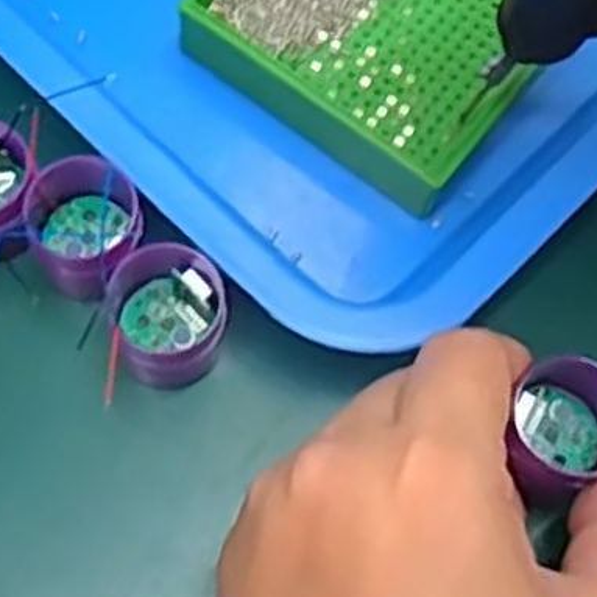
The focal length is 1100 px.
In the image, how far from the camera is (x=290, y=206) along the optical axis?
1.015 feet

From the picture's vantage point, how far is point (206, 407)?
0.292 meters

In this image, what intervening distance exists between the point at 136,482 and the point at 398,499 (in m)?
0.094

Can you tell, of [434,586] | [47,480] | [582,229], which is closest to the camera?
[434,586]

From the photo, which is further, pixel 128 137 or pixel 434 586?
pixel 128 137

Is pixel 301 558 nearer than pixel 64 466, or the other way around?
pixel 301 558

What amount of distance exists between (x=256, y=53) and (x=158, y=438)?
0.354 feet

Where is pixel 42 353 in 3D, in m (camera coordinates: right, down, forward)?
(-0.070, 0.015, 0.299)

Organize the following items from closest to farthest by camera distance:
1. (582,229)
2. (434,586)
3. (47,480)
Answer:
(434,586)
(47,480)
(582,229)

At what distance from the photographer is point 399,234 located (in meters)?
0.306

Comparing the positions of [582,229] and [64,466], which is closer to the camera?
[64,466]

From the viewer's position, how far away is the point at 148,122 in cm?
31.2

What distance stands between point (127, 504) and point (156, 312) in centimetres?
4.9

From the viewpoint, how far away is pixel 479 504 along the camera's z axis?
21.5 cm

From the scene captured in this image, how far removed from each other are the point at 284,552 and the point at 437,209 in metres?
0.121

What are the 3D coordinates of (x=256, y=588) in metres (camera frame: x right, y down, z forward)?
(-0.009, 0.059, 0.232)

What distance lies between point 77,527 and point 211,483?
36 mm

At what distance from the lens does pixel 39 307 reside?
30.3cm

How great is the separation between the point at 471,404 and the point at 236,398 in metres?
0.084

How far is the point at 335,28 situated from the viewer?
0.314m

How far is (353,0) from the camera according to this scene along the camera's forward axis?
1.043ft

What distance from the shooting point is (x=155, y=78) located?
12.58 inches

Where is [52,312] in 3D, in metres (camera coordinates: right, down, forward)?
(-0.068, 0.004, 0.303)
